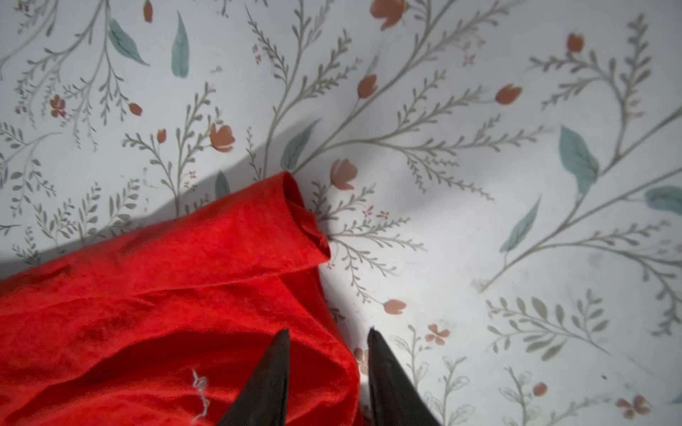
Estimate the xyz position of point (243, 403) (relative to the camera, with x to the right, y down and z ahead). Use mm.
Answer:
(-22, 47, 62)

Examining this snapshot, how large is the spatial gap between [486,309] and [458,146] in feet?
0.261

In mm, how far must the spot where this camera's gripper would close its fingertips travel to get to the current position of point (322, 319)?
43

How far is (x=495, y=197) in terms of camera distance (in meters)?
0.113

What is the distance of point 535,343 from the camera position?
12.0cm

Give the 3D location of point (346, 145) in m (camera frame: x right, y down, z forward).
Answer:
(0.009, -0.030, 0.124)

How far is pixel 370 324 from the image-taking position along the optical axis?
139mm

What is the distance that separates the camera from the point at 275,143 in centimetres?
13.3

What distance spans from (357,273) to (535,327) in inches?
3.58

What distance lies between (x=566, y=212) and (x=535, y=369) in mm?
77

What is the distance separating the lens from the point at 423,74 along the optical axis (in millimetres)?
111

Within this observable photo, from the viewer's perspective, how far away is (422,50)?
0.109 metres

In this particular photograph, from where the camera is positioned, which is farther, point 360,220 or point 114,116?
point 114,116

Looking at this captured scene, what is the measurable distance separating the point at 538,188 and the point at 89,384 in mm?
331

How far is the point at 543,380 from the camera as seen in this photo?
12.3cm

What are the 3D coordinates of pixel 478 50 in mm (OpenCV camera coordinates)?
(66, -64, 104)

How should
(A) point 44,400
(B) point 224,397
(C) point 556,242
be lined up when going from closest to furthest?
1. (C) point 556,242
2. (B) point 224,397
3. (A) point 44,400

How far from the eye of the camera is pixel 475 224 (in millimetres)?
117

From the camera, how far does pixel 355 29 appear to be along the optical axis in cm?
11.4

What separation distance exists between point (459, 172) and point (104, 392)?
27.8 cm

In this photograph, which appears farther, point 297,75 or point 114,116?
point 114,116

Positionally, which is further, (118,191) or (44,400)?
(44,400)

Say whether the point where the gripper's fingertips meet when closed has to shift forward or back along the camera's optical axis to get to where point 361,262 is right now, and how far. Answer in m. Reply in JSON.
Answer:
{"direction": "forward", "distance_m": 0.040}

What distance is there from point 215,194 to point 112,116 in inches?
3.33

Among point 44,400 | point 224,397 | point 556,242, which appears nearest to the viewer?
point 556,242

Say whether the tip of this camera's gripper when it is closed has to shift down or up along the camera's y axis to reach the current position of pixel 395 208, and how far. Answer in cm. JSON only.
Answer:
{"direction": "up", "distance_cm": 5.0}

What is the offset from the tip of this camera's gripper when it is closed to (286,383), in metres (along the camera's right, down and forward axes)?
(-0.014, 0.008, -0.009)
